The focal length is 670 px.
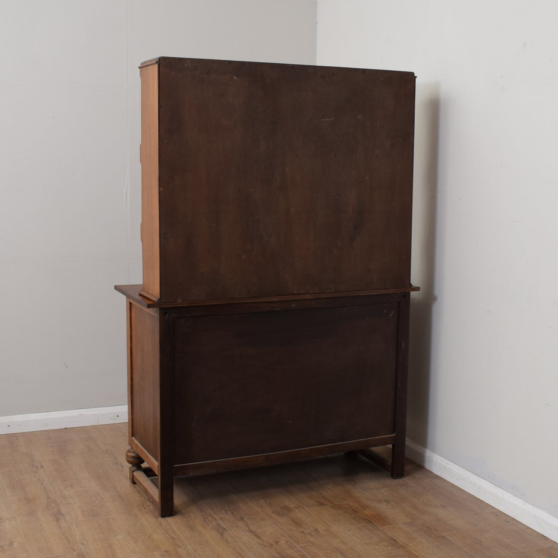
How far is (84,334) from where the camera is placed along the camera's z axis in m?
3.43

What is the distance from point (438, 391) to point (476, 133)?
1086 millimetres

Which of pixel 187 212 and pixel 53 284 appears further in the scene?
pixel 53 284

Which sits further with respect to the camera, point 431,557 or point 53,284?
point 53,284

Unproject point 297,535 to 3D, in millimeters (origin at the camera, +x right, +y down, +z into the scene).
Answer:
(65, 887, 2311)

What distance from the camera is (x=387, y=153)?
2637 mm

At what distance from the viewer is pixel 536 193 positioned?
234 centimetres

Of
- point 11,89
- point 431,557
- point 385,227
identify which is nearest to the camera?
point 431,557

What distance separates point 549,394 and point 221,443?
1.19m

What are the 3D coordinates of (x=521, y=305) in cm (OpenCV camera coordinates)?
(88, 10, 242)

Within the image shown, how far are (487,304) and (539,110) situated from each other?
29.1 inches

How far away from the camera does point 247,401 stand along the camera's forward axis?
254 centimetres

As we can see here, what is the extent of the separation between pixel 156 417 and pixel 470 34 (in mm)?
1900

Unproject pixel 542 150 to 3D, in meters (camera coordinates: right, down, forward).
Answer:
(0.91, -0.44, 2.30)

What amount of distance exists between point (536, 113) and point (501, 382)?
99 centimetres

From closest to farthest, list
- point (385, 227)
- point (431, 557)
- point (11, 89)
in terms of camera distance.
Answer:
point (431, 557) → point (385, 227) → point (11, 89)

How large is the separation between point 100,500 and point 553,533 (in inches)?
65.2

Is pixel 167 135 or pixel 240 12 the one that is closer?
pixel 167 135

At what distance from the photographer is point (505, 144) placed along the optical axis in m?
2.46

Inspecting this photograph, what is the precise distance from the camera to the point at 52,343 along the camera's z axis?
3375 mm

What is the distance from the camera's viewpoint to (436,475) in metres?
2.85

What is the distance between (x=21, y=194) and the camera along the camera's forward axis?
3.24m

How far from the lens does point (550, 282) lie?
7.53 feet
